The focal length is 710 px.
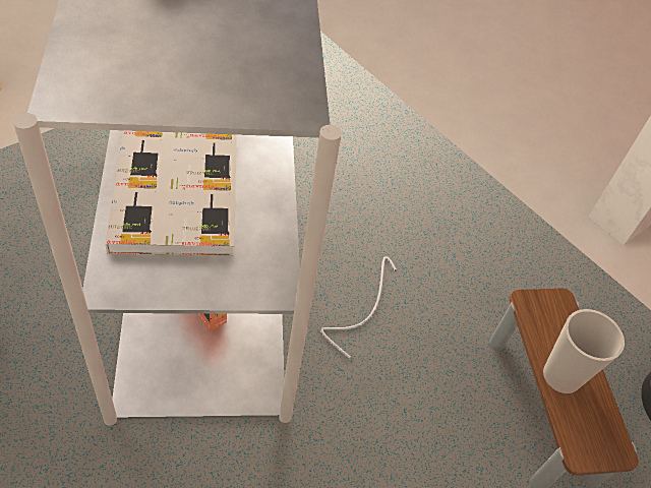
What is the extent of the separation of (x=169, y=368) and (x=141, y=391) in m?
0.04

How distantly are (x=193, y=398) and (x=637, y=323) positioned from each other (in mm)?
638

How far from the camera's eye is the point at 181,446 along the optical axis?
84.5 centimetres

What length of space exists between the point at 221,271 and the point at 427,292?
404 mm

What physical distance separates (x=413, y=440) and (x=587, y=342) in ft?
0.79

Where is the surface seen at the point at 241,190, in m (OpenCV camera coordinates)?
(-0.092, -0.059, 0.784)

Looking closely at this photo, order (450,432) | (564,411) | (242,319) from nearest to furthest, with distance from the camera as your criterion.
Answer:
(564,411)
(450,432)
(242,319)

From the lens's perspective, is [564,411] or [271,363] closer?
[564,411]

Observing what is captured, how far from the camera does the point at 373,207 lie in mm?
1117

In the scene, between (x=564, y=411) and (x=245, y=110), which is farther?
(x=564, y=411)

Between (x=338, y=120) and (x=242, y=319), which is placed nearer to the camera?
(x=242, y=319)

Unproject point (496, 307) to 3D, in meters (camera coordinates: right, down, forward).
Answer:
(0.246, 0.091, 1.024)

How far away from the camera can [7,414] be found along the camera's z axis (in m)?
0.85

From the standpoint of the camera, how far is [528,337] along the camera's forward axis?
2.889ft

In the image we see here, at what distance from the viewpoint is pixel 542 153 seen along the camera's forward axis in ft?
7.63

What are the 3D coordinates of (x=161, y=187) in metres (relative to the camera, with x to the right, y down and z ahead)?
(-0.173, -0.059, 0.752)

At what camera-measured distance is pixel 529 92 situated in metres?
2.52

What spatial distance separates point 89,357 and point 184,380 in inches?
7.44

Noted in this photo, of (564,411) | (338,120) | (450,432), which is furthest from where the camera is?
(338,120)

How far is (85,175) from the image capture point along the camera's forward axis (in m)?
1.09

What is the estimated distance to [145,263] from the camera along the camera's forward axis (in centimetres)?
70.9

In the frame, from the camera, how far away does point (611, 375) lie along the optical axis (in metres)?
0.97

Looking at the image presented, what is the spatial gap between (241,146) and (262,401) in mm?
314
